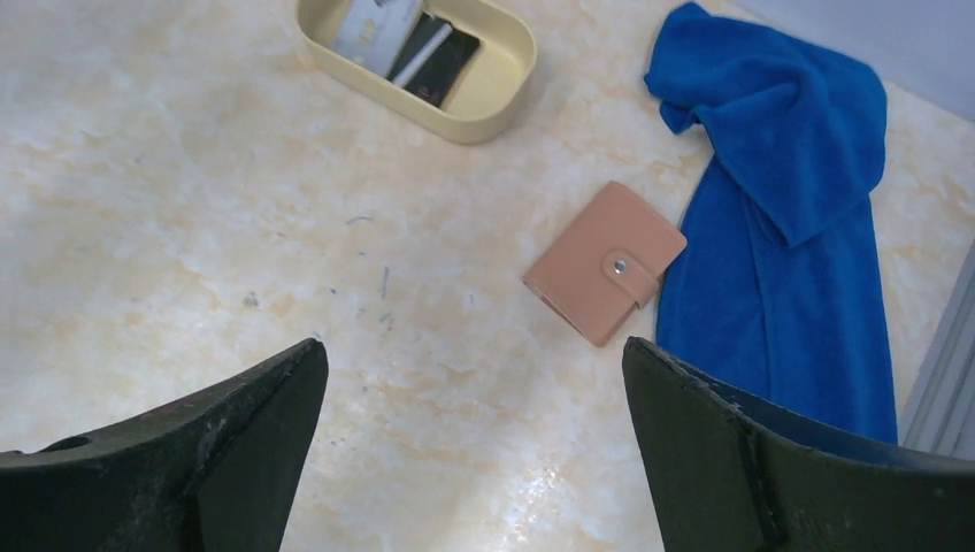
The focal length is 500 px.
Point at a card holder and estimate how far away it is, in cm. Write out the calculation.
Pixel: (593, 276)
Opposite edges: (561, 315), (656, 211)
Apparent span = sqrt((656 - 561)^2 + (315 - 211)^2) = 141 px
Physical span: about 10.6 cm
Depth = focal length * physical span / apparent span = 500 * 10.6 / 141 = 37.6 cm
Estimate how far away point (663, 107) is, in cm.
40.5
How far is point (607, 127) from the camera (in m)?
0.406
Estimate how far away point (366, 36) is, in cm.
40.3
